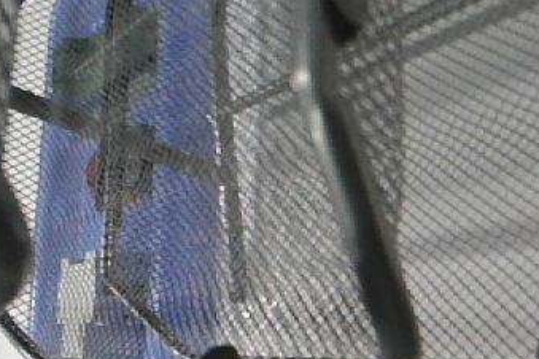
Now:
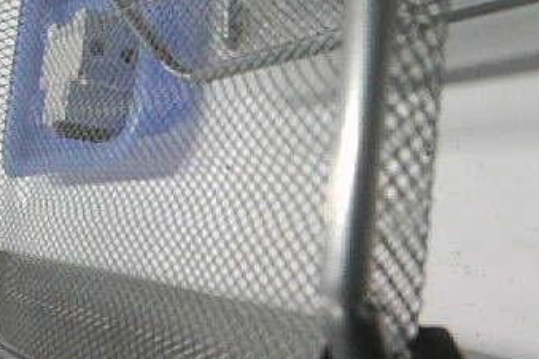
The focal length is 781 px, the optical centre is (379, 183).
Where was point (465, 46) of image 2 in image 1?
[463, 348]
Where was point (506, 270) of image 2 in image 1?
out of view
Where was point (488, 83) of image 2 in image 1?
out of view
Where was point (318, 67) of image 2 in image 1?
out of view
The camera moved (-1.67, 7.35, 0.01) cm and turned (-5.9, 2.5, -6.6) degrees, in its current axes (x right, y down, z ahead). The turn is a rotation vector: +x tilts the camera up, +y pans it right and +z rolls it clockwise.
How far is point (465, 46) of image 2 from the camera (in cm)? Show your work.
In image 1: (463, 348)
Lens distortion: small
Without the rotation = (463, 348) rotated by (5.9, -2.5, 6.6) degrees = (413, 272)
Parallax in y = 272 - 46 = 226 px
Pixels from centre = 272 - 183 = 89 px
Depth = (focal length · move down - pixels from centre · move ahead) / parallax = (781 · 7.35 - 89 · 0.01) / 226 = (5740.35 - 0.89) / 226 = 5739.46 / 226 = 25.4 cm
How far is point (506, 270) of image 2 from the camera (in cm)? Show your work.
In image 1: out of view, so can't triangulate
Depth ≈ 23.1 cm
